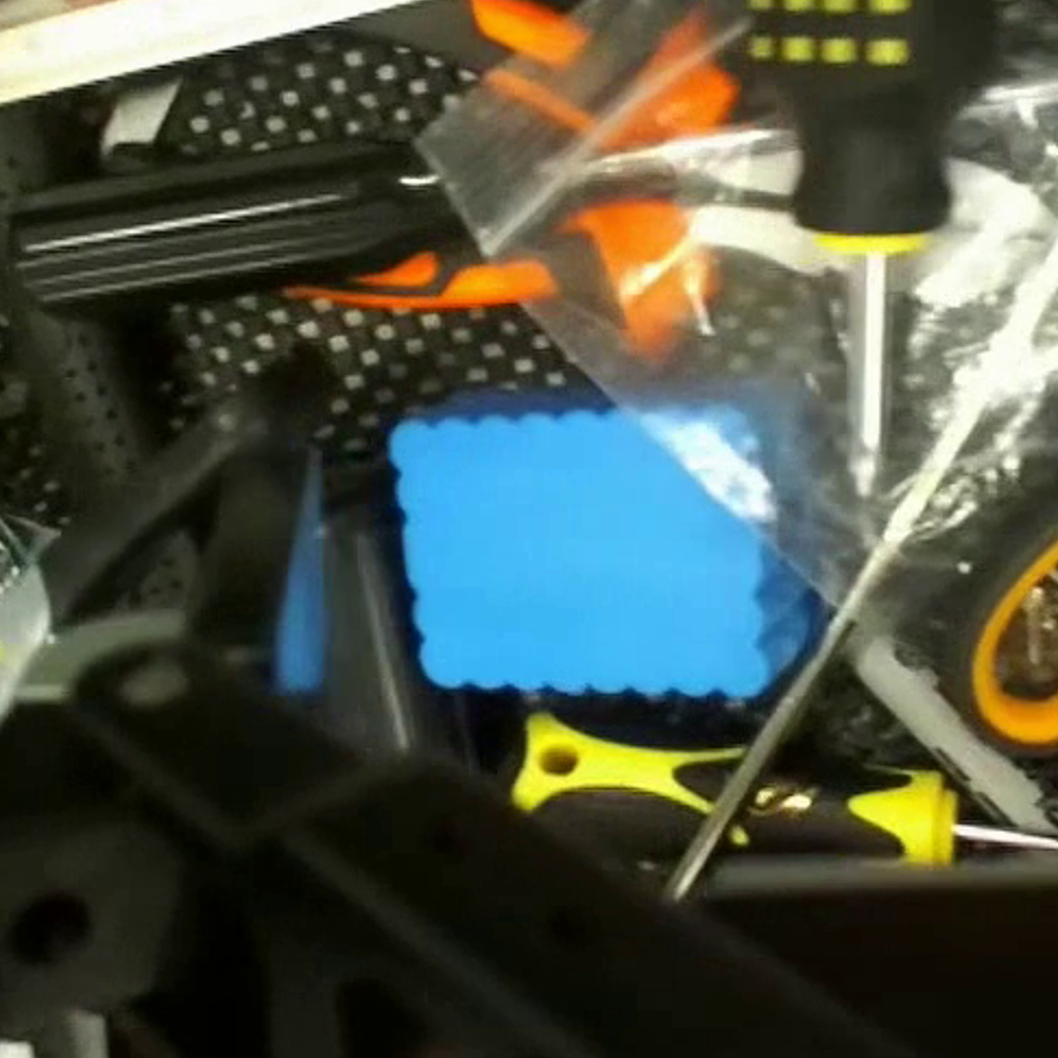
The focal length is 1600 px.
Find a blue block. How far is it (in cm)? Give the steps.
Pixel: (600, 548)
Edges: (398, 538), (777, 553)
Apparent size = √((777 − 398)² + (553 − 538)²) = 379 px
Actual size ≈ 6.1 cm
Depth = focal length × actual size / apparent size = 1600 × 6.1 / 379 = 25.8 cm
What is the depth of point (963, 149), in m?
0.238
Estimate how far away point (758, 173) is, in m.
0.239
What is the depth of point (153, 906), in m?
0.115
